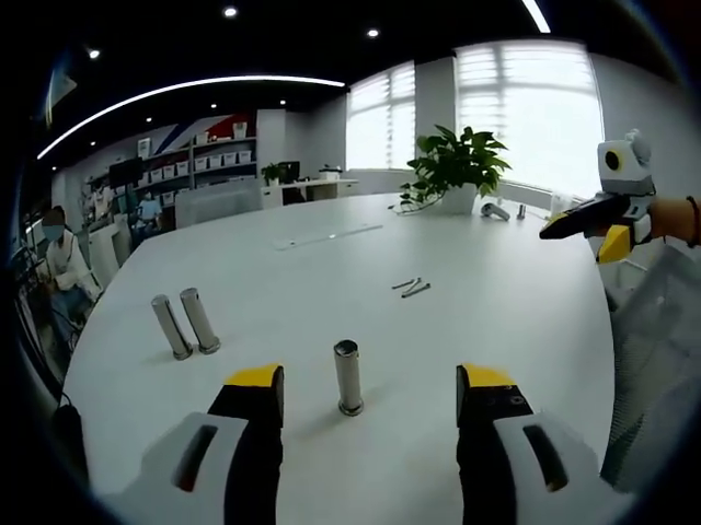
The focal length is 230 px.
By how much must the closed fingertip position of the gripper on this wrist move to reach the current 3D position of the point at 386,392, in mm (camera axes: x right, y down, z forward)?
(12, 39, 46)

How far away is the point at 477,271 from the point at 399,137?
3371mm

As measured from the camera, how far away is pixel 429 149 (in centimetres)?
83.0

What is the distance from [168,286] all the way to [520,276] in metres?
0.627

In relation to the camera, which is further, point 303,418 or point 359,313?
point 359,313

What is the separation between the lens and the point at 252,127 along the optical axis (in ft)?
13.806

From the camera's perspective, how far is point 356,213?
2.586 feet

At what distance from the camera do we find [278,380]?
89 mm

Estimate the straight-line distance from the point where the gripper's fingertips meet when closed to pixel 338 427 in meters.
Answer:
0.058

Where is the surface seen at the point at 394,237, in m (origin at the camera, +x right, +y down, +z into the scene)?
(0.066, -0.067, 0.530)

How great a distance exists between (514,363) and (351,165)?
4.503 metres

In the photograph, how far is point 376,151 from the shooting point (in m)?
3.536

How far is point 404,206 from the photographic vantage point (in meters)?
0.949

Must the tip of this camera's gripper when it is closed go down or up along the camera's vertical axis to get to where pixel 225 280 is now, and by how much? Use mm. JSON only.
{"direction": "up", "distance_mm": 36}

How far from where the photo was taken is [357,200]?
112.8 cm

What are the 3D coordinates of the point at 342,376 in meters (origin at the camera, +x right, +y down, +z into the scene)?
(-0.014, 0.066, 0.128)

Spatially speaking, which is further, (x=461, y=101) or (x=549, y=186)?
(x=461, y=101)

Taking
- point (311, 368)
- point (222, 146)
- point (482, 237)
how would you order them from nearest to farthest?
point (311, 368)
point (482, 237)
point (222, 146)

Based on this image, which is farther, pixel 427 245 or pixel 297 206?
pixel 297 206

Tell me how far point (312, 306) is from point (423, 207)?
29.34 inches

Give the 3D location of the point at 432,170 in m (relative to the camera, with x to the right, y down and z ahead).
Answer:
(0.246, -0.363, 0.791)

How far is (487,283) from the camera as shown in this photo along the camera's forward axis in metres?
0.324

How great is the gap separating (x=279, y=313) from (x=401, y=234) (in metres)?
0.382

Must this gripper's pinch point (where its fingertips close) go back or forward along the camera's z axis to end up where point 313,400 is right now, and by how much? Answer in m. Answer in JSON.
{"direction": "forward", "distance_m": 0.035}

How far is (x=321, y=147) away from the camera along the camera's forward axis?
479.1cm

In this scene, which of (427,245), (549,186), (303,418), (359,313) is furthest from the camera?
(549,186)

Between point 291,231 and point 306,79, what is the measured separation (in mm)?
4020
